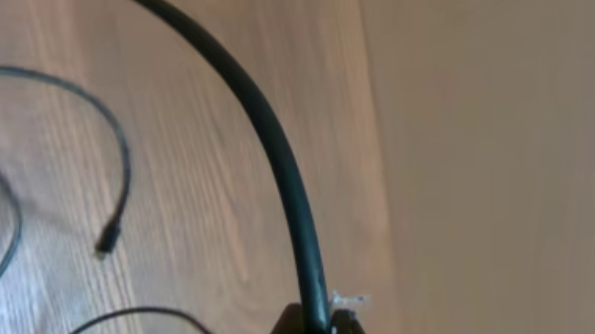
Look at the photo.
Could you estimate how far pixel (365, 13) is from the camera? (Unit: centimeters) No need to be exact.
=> 66
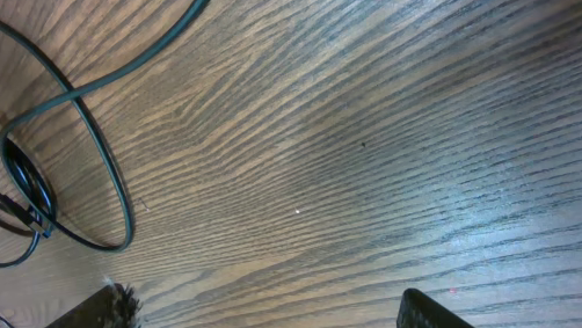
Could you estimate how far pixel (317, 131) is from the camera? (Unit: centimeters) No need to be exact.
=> 15
